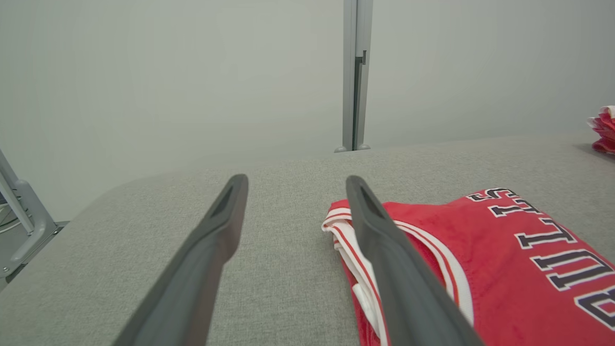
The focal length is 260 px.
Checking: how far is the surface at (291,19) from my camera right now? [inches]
23.3
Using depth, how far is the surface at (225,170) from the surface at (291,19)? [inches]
15.8
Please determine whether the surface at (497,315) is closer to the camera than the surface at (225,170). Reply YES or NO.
YES
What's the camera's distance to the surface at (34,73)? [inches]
24.0
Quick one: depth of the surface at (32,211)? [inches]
31.2
